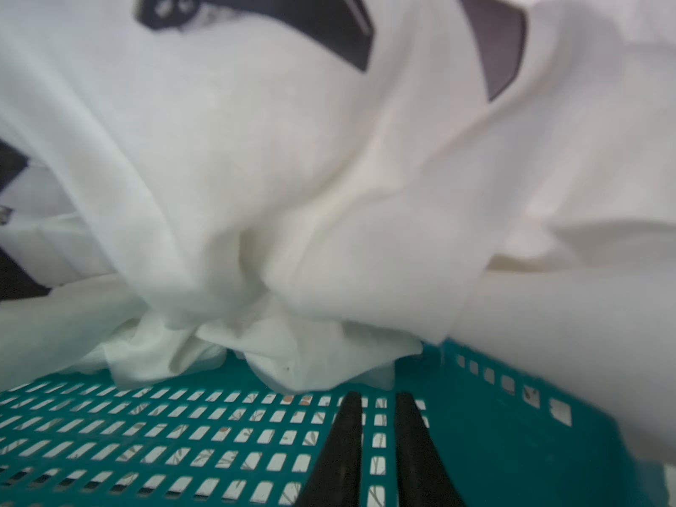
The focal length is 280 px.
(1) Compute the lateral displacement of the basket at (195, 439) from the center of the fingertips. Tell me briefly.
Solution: About 9.7 cm left, I think.
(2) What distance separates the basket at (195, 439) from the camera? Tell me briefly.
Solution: The basket at (195, 439) sits about 14.7 cm away.
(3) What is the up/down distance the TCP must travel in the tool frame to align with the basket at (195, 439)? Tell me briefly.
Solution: 6.1 cm down in the wrist view.
